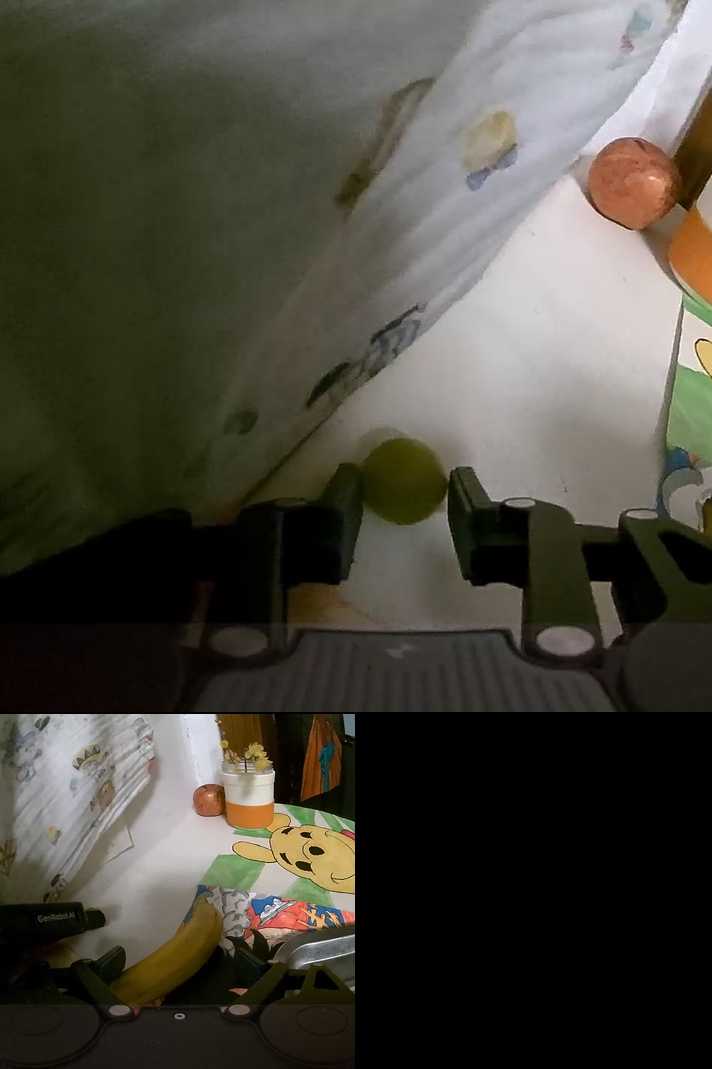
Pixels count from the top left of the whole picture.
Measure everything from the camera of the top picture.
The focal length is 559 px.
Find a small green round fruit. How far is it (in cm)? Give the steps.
Location: (405, 480)
Opposite edges: (378, 441), (421, 521)
Size in pixels = sqrt((421 - 378)^2 + (521 - 441)^2) = 91 px
True size: about 2.7 cm
Distance = focal length * true size / size in pixels = 559 * 2.7 / 91 = 16.6 cm
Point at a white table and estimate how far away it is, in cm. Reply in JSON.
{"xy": [518, 350], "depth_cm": 23.8}
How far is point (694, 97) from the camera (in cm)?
34.6
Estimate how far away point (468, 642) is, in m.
0.057
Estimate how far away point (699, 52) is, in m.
0.326
